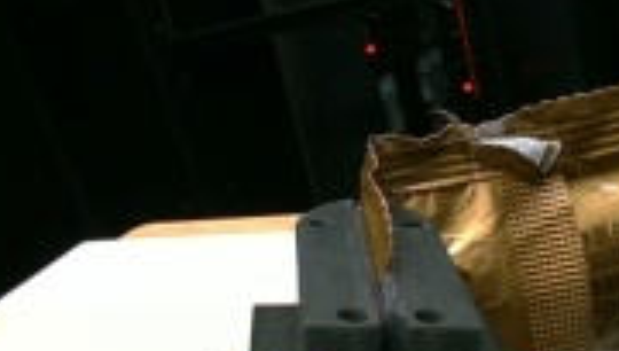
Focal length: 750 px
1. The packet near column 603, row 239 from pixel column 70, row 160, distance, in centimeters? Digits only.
148.0
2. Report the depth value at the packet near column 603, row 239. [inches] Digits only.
4.8
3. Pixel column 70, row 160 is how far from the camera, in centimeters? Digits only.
150.3
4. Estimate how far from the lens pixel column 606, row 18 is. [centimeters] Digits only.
181.0
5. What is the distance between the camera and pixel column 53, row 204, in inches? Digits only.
57.6
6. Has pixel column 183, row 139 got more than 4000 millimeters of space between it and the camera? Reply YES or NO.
NO.
